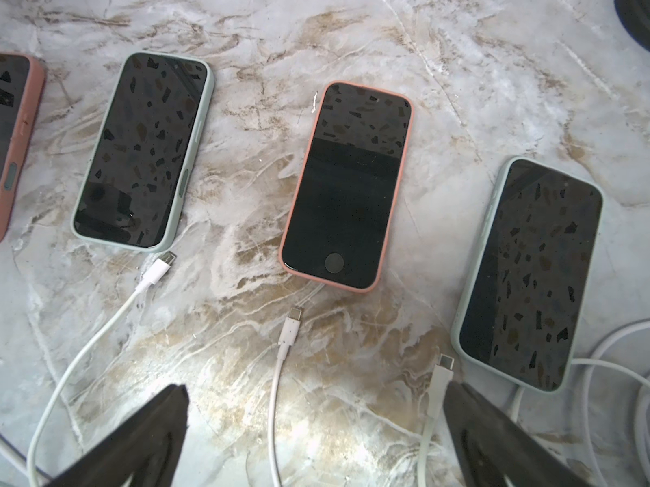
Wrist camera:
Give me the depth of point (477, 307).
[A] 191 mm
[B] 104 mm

[A] 191 mm

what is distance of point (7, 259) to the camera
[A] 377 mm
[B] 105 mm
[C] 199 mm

[C] 199 mm

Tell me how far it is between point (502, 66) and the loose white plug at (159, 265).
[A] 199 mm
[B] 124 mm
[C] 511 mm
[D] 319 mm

[D] 319 mm

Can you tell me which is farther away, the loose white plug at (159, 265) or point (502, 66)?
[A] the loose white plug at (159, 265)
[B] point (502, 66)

[B] point (502, 66)

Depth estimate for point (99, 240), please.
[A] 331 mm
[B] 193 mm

[B] 193 mm

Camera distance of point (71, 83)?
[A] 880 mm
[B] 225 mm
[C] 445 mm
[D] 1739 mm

[B] 225 mm

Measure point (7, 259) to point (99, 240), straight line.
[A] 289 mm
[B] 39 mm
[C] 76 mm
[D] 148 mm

[C] 76 mm

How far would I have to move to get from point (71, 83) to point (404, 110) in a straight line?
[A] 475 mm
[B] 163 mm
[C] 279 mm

[C] 279 mm

